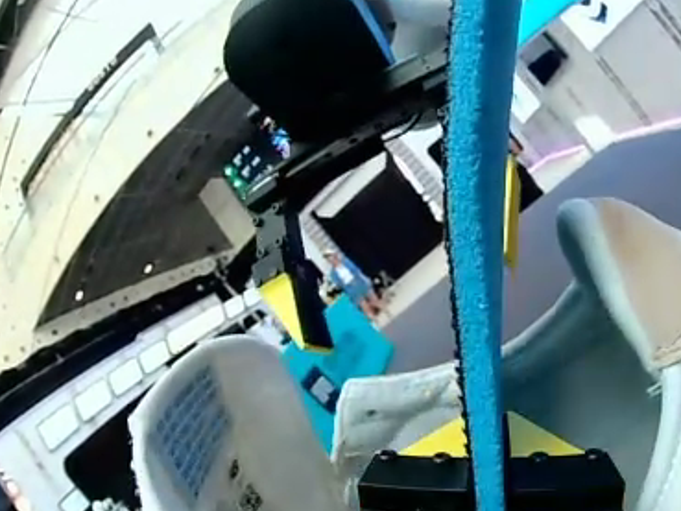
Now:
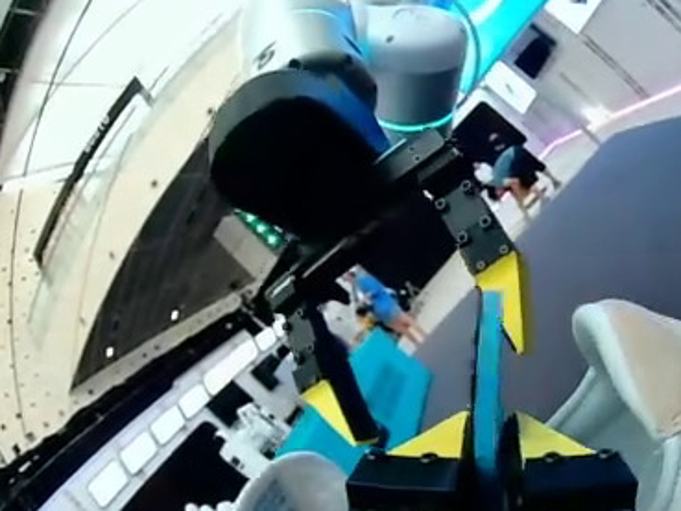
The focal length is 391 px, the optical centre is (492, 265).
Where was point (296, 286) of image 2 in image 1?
[278, 182]
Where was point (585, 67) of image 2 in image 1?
[593, 85]
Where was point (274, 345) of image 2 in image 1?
[241, 314]
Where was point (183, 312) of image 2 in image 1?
[157, 267]
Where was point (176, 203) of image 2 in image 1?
[168, 156]
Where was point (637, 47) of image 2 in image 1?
[648, 73]
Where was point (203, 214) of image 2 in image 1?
[193, 171]
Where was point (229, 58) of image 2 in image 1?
hidden
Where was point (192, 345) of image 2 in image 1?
[161, 302]
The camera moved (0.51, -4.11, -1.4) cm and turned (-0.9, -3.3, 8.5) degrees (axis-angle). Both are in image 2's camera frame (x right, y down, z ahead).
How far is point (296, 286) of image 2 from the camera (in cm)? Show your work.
Match in image 1: (278, 182)
Lens distortion: too large to triangulate
Depth by eye ≈ 19.1 cm
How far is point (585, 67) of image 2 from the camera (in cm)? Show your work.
Match in image 1: (593, 85)
Lens distortion: too large to triangulate
Depth by eye ≈ 452.0 cm
